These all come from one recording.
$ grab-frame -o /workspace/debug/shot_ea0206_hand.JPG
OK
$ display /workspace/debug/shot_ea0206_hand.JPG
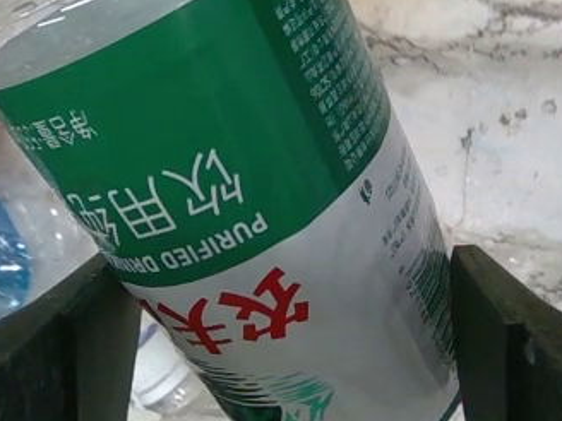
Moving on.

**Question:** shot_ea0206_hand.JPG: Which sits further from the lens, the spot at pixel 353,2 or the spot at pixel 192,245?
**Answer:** The spot at pixel 353,2.

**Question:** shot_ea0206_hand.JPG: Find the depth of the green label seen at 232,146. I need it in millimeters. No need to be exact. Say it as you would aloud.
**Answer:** One hundred six millimetres.

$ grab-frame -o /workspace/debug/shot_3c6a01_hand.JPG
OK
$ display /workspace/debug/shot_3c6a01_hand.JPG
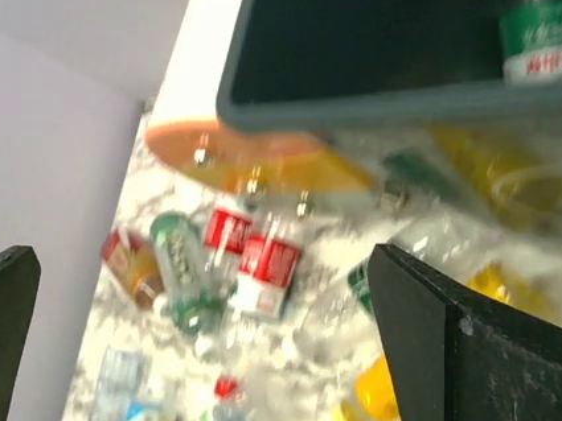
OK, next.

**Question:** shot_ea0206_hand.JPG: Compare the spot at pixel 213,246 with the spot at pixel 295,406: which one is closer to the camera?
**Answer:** The spot at pixel 213,246.

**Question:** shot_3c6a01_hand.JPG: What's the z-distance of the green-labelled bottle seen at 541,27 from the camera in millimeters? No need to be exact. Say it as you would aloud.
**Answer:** Four hundred forty-seven millimetres.

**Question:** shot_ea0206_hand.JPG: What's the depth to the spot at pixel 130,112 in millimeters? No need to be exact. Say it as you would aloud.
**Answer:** One hundred two millimetres.

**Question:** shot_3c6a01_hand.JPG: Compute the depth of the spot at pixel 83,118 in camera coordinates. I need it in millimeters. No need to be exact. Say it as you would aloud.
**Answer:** One thousand thirty-three millimetres.

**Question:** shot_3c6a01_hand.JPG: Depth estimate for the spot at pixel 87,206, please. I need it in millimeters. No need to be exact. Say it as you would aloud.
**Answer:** One thousand thirty-two millimetres.

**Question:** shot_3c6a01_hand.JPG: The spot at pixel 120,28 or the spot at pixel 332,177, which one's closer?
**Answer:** The spot at pixel 332,177.

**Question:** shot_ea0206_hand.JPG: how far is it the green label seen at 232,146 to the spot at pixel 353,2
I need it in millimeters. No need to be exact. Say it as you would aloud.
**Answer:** Two hundred six millimetres.

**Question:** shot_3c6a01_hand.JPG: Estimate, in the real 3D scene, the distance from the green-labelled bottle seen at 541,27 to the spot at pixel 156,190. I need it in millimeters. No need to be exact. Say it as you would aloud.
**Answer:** Six hundred sixty-one millimetres.

